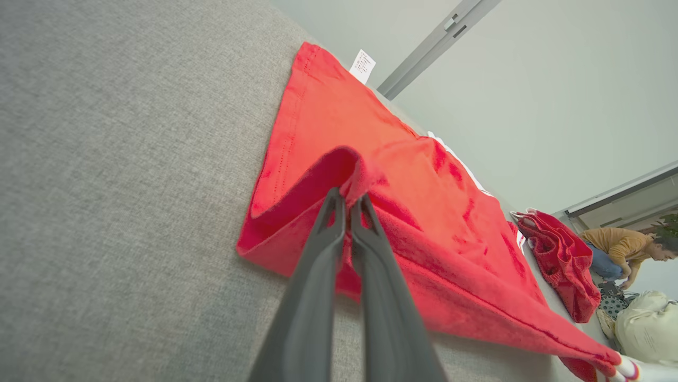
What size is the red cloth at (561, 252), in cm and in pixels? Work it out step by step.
Actual size ≈ 17.7 cm
Edge pixels: (542, 212), (592, 314)
Size in the image = √((592 - 542)² + (314 - 212)²) = 114 px
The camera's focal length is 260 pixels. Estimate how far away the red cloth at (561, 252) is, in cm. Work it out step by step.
Distance from the camera = focal length · actual size / size in the image = 260 · 17.7 / 114 = 40.4 cm
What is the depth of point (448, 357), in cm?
18.9
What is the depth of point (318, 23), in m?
0.59
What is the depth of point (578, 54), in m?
0.62
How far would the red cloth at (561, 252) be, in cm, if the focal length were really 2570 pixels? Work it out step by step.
Distance from the camera = focal length · actual size / size in the image = 2570 · 17.7 / 114 = 399.0 cm
